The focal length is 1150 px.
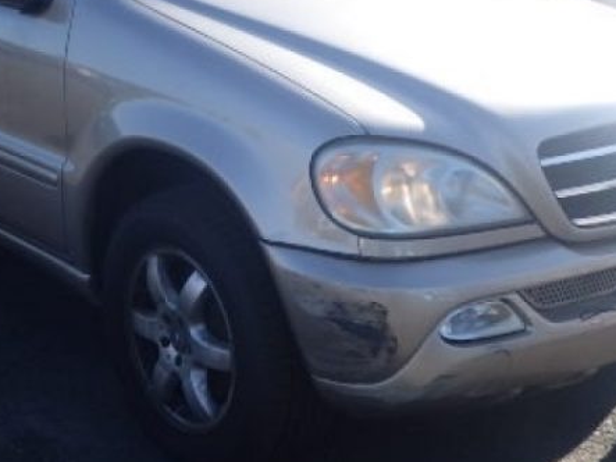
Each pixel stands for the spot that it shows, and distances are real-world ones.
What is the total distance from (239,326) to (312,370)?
226mm

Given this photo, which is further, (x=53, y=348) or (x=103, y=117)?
(x=53, y=348)

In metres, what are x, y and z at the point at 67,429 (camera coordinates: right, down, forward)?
(-0.75, 0.62, 3.63)

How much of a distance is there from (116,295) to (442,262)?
112 centimetres

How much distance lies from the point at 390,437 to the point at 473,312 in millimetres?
976

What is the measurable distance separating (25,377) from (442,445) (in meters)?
1.45

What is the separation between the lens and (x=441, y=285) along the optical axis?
2.71 metres

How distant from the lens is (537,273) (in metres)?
2.81

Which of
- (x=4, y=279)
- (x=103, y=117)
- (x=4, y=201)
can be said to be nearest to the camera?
(x=103, y=117)

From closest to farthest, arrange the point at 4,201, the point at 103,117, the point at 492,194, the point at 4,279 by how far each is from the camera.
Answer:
1. the point at 492,194
2. the point at 103,117
3. the point at 4,201
4. the point at 4,279

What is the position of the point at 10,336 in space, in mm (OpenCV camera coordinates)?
(-1114, 390, 4321)

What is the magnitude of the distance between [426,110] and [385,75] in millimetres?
188

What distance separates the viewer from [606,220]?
2.96m

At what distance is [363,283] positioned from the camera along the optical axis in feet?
8.93

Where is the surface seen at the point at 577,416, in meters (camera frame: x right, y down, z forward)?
(0.85, 0.58, 3.71)

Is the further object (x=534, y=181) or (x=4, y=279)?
(x=4, y=279)

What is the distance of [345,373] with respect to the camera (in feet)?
9.27

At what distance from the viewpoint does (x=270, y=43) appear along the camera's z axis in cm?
314

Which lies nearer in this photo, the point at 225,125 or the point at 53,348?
the point at 225,125

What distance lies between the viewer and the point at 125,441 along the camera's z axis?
3.57m

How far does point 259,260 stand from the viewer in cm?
295

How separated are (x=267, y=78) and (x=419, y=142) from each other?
1.46 feet

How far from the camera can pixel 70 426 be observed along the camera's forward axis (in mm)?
3649
